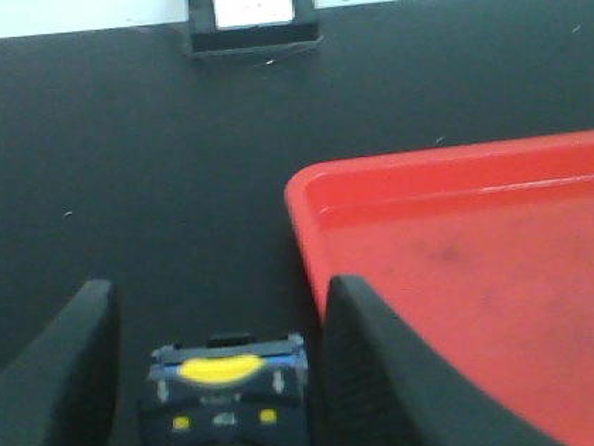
- what is distance of point x=227, y=138 to the camera
(in cm) Leave out the unit.
= 64.1
- what is distance between point x=135, y=232 and point x=34, y=395
(in cm) Leave out the unit.
= 47.1
- Tell me the distance from the viewpoint to point x=141, y=77. (in cm) Leave out the unit.
= 73.0
- How far is point x=146, y=354 from where the picture was taken, in cm? Leave out the unit.
= 45.5
- whats closer to the camera point x=34, y=395 or point x=230, y=191
= point x=34, y=395
- Depth of point x=126, y=426 from the viewer, in cm? Leave out the unit.
= 41.5
- Determine whether point x=135, y=232 is located at a distance greater than 100 cm from the camera. Answer yes or no.
= no
